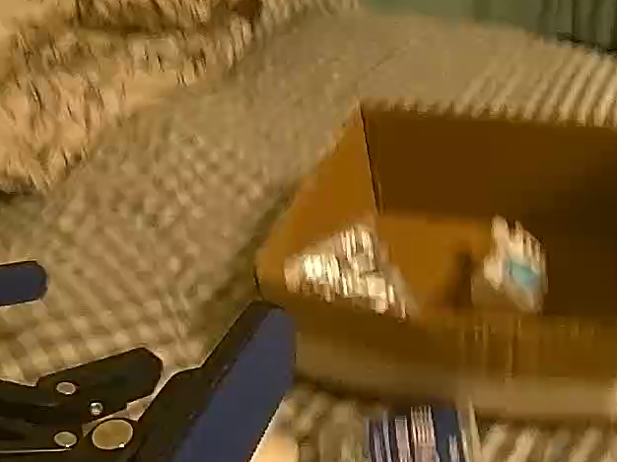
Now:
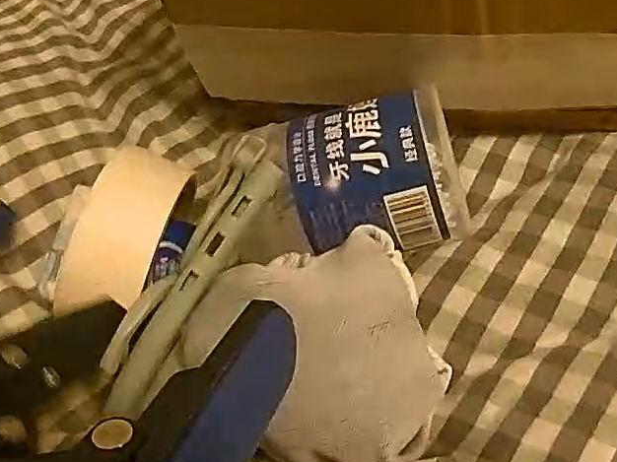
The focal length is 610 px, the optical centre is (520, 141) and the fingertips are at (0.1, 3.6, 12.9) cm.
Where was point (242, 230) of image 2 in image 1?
out of view
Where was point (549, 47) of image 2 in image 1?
[553, 385]
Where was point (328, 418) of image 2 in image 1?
out of view
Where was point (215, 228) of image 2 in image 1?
out of view
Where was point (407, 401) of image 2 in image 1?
out of view
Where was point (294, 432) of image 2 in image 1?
out of view
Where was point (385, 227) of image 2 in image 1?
out of view
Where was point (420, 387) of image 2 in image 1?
out of view
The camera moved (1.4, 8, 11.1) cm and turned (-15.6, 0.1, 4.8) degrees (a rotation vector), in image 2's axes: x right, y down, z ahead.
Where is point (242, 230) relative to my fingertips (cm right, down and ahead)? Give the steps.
In image 1: out of view, so can't triangulate
Estimated depth: about 17.0 cm
Right of the camera: about -8.4 cm
Down from the camera: about 2.7 cm
From the fingertips = (right, down, depth) - fingertips = (-8.4, 2.7, 17.0) - (0.1, 3.6, 12.9) = (-8.5, -0.9, 4.1) cm
Between the fingers? no
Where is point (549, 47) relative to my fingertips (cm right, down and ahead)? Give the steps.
In image 1: (553, 385)
Lens distortion: too large to triangulate
Estimated depth: about 23.1 cm
Right of the camera = (x - centre x) * depth / focal length = (549 - 520) * 23.1 / 610 = 1.1 cm
Down from the camera = (y - centre y) * depth / focal length = (47 - 141) * 23.1 / 610 = -3.6 cm
From the fingertips = (right, down, depth) - fingertips = (1.1, -3.6, 23.1) - (0.1, 3.6, 12.9) = (1.0, -7.2, 10.2) cm
Between the fingers? no
